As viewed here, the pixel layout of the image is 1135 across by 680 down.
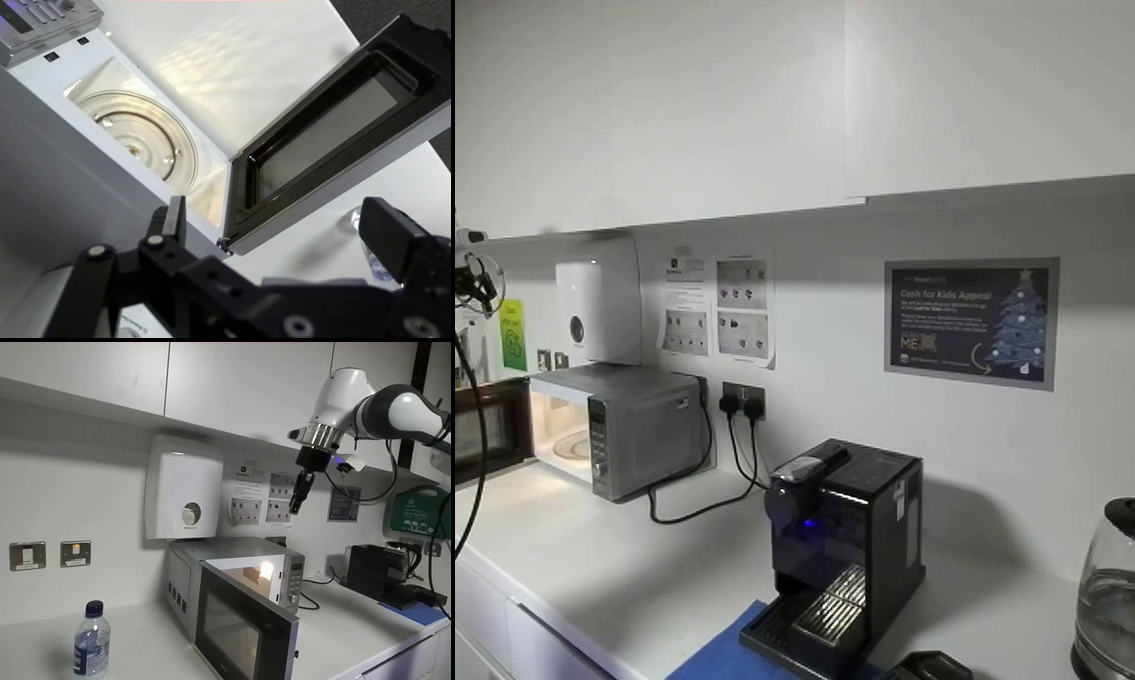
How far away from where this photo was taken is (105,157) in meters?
0.372

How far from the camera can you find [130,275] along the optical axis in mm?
109

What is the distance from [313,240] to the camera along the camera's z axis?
774 mm

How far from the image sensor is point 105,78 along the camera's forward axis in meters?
0.534

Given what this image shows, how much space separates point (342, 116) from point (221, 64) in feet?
0.729

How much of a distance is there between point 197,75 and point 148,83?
0.086m

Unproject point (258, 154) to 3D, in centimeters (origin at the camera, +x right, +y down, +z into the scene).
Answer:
(6.0, -2.5, 58.9)

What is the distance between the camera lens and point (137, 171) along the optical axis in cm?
39.7

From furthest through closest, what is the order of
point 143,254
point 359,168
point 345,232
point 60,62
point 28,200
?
point 345,232
point 28,200
point 60,62
point 359,168
point 143,254

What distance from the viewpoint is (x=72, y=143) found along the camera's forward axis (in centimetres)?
36.4

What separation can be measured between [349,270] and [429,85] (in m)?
0.600

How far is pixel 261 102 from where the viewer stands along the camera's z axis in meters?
0.590

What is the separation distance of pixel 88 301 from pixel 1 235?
0.501 m

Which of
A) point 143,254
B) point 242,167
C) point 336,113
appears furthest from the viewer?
point 242,167

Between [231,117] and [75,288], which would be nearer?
[75,288]

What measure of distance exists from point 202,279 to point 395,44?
1.500ft

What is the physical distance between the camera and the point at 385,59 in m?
0.444

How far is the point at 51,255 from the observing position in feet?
1.620

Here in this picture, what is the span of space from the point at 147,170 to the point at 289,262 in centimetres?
53.7

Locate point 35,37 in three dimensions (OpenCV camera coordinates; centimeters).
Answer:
(-21.0, -14.5, 34.4)

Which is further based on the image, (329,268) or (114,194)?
(329,268)

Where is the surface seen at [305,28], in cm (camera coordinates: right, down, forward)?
(12.6, -22.3, 51.7)

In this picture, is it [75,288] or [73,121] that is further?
[73,121]
